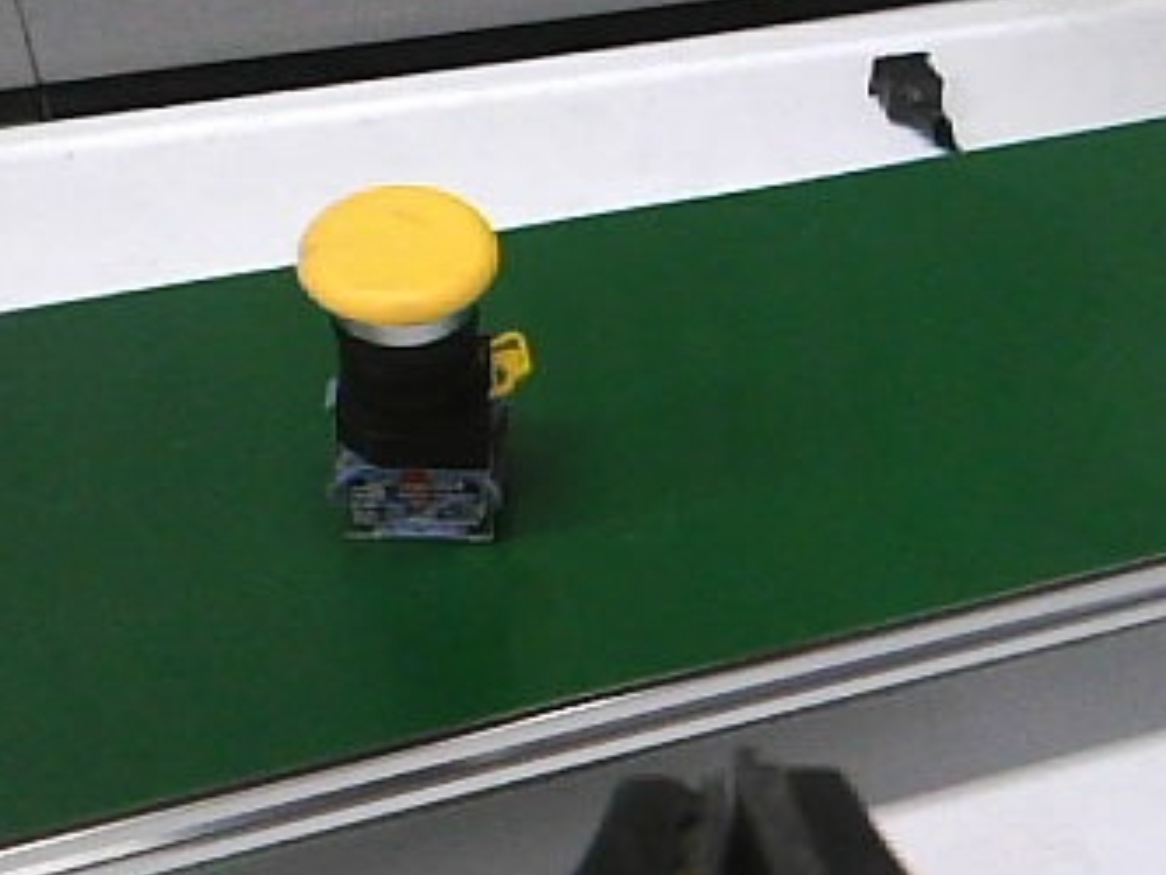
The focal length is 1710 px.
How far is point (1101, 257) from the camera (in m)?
0.449
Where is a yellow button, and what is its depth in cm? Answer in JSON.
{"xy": [393, 253], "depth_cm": 31.5}
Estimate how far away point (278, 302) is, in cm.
42.0
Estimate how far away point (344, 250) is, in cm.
31.4
